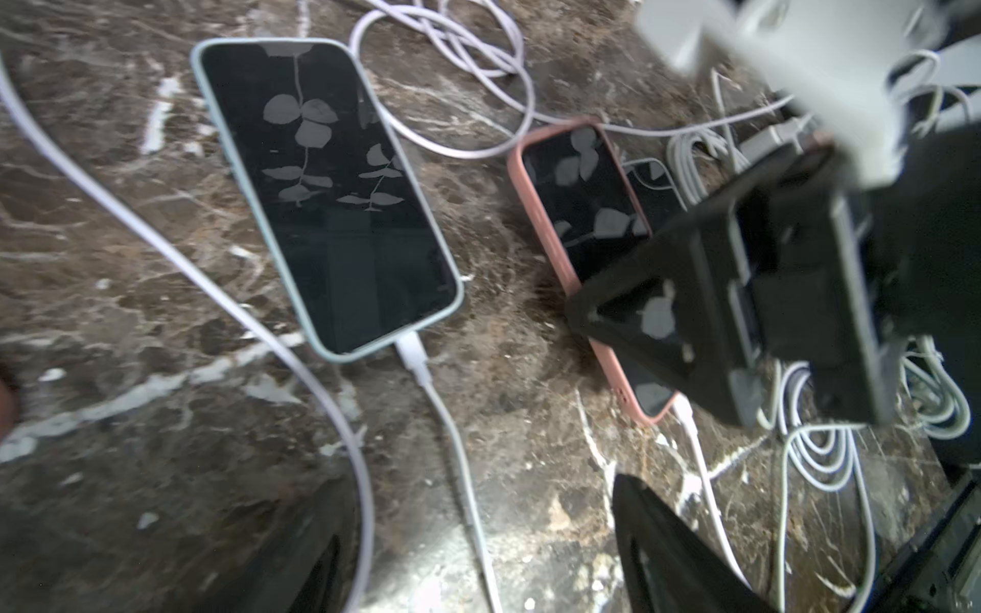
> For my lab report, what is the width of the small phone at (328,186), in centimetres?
Probably around 7.7 cm.
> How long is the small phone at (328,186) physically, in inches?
6.0 in or so.
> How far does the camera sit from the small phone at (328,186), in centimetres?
About 16.1 cm from the camera.
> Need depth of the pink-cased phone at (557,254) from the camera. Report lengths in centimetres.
I'd estimate 17.3 cm.
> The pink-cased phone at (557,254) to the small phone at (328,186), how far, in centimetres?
That's roughly 11.4 cm.
